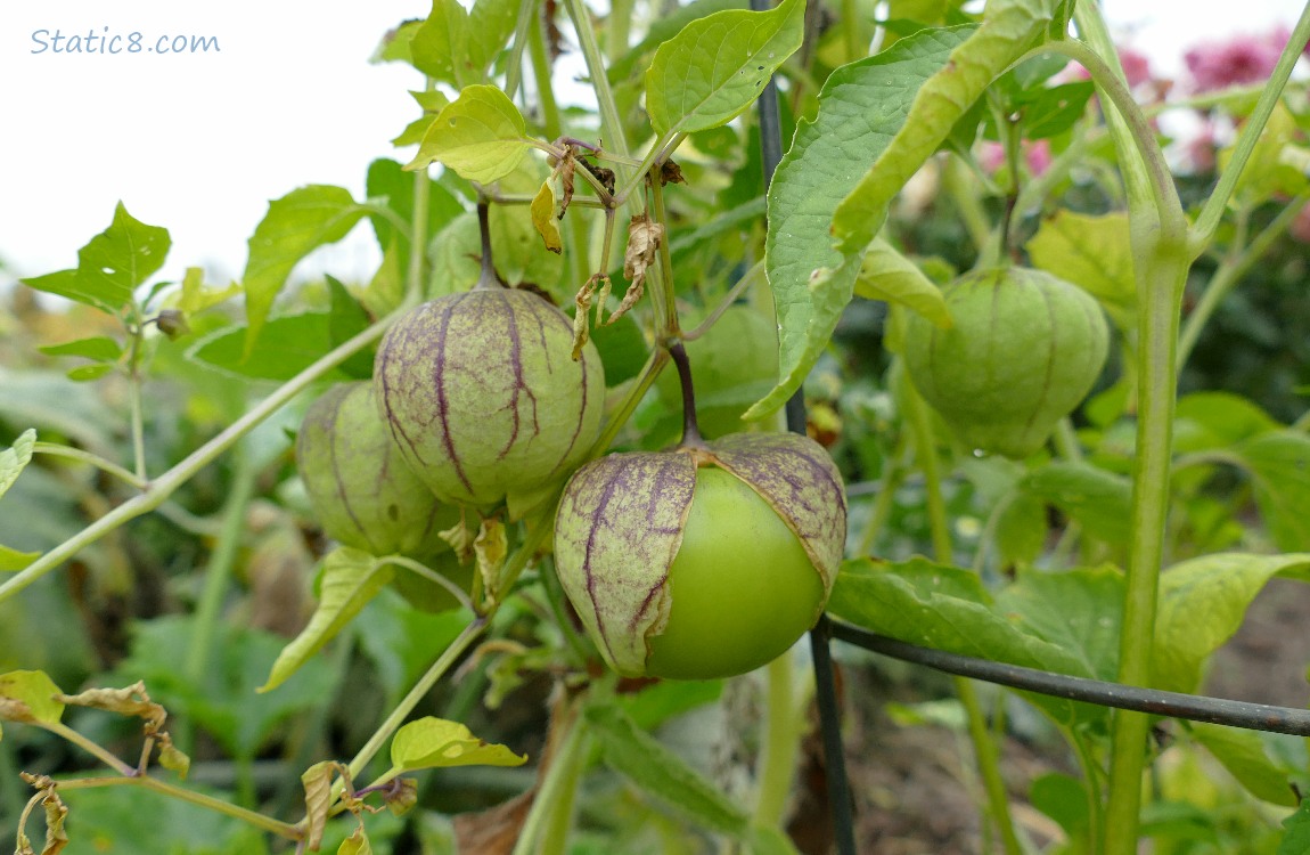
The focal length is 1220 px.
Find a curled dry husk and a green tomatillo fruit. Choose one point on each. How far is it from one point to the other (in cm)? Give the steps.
Curled dry husk: pixel (653, 521), depth ~ 19.6 cm
Green tomatillo fruit: pixel (702, 552), depth ~ 19.6 cm
Gap across the image ~ 0.9 cm
Depth gap = 19.6 - 19.6 = 0.0 cm
Distance = sqrt(gap across the image**2 + depth gap**2) = sqrt(0.9**2 + 0.0**2) = 0.9 cm
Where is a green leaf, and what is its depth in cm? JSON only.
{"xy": [824, 185], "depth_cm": 18.0}
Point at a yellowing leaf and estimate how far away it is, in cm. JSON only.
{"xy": [333, 608], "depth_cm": 25.2}
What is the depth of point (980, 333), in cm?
26.9
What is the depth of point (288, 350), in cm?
29.1
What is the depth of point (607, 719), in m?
0.285
